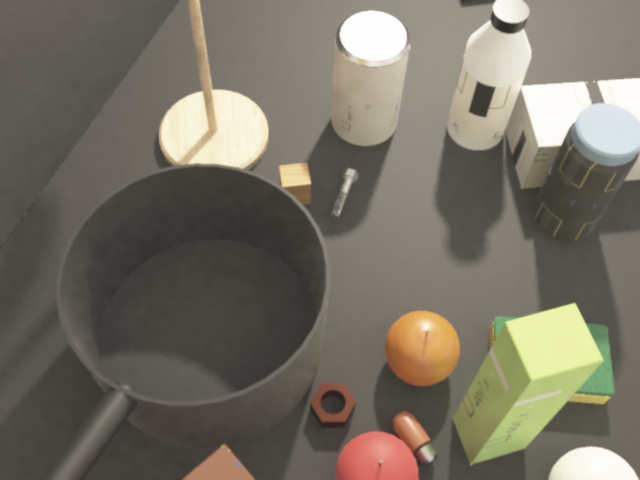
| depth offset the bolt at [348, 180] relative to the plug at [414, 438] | 13.2 cm. |
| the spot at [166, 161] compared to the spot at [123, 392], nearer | The spot at [123, 392]. |
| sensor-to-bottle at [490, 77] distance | 69.4 cm. |
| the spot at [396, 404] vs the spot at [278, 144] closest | The spot at [396, 404]. |
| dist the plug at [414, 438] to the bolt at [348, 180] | 25.5 cm. |
